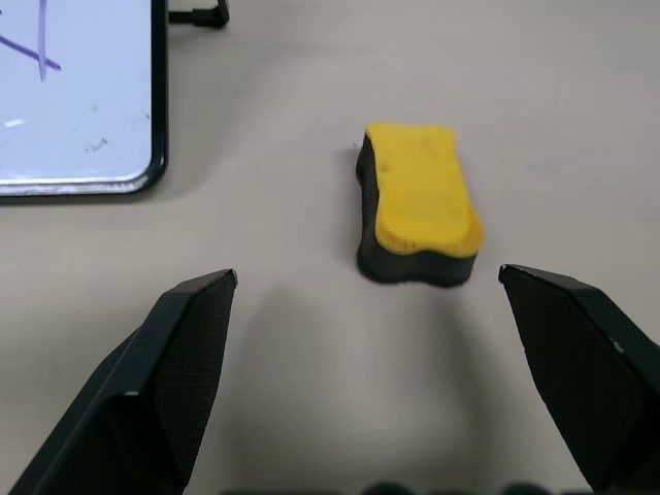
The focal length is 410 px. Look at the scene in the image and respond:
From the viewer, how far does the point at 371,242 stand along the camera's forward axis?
0.390 feet

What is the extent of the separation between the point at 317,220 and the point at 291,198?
1.3 centimetres

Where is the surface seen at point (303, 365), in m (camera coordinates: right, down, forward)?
(-0.006, 0.031, 0.108)

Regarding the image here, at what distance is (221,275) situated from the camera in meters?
0.09

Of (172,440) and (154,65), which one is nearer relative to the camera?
(172,440)

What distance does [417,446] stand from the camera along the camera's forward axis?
0.10 m

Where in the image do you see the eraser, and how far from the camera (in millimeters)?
(418,207), 121 millimeters

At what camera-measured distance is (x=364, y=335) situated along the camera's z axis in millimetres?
116

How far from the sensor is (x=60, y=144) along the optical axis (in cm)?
13.2

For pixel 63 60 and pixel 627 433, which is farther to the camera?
pixel 63 60

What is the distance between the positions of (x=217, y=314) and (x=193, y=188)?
69 mm

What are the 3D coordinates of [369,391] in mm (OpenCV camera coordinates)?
(12, 38, 106)

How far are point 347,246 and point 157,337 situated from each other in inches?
3.12

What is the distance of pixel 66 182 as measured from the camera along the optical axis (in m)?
0.13

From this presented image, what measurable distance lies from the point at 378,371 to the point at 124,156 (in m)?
0.11

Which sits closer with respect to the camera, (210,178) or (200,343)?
(200,343)

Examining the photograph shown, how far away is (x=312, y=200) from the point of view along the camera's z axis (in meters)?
0.14

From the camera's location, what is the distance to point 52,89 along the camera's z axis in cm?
13.5
